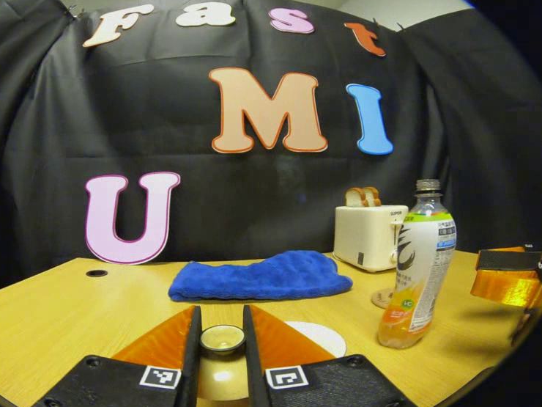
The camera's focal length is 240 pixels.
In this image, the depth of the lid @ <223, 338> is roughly 10.7 centimetres.
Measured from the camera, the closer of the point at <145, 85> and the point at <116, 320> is the point at <116, 320>.
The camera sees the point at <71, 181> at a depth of 53.6 centimetres.
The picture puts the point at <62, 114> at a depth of 50.1 centimetres.
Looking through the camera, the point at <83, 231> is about 55.6 centimetres away.
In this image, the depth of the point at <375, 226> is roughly 54.5 centimetres.
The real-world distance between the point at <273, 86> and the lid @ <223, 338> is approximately 79.4 centimetres.
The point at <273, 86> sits 70.0 centimetres from the camera.
